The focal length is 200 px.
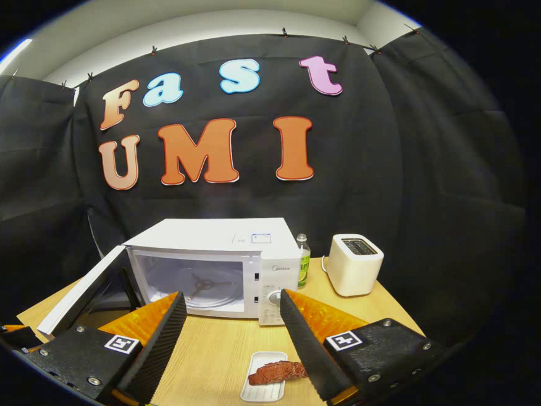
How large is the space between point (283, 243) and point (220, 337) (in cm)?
31.5

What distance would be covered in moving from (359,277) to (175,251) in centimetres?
52.3

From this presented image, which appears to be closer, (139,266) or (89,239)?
(139,266)

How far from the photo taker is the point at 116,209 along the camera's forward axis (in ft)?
2.774

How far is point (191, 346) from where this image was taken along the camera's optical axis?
12.84 inches

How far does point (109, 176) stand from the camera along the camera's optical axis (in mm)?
803

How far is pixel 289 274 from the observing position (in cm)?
39.1

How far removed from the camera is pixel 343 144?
0.845 meters

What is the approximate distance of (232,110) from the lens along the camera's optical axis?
2.566 feet

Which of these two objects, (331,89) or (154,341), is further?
(331,89)

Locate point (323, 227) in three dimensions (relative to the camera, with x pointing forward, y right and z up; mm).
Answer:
(909, 254, -130)

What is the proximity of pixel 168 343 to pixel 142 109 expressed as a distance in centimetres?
109.9

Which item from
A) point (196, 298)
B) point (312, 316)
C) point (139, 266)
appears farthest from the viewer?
point (196, 298)

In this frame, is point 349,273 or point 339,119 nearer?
point 349,273

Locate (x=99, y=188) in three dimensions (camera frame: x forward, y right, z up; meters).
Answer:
(0.829, -0.983, 0.107)

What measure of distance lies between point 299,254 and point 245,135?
638 millimetres

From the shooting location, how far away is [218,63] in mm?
732

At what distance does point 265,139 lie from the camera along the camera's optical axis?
81.9cm

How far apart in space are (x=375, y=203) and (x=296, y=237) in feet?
1.471

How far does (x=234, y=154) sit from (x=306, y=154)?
31.8 centimetres

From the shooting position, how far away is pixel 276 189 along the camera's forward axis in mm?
863

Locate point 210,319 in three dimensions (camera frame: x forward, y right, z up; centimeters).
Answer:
(44.3, -15.0, -37.0)

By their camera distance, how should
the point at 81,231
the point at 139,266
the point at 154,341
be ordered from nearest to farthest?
the point at 154,341 → the point at 139,266 → the point at 81,231
